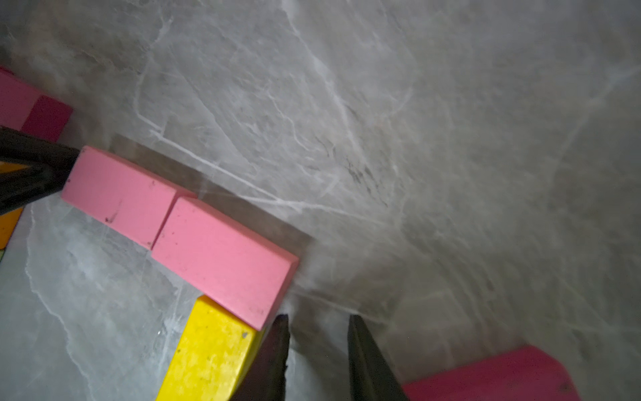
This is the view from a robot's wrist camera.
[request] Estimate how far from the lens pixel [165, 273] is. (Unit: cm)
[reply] 11.5 centimetres or so.
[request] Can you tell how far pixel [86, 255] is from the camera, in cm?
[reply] 12.3 centimetres from the camera.
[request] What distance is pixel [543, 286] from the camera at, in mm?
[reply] Looks like 91 millimetres.
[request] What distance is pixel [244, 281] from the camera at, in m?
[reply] Roughly 0.094 metres.
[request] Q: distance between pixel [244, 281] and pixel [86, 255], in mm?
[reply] Close to 101 millimetres.
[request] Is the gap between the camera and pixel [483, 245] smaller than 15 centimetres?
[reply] yes
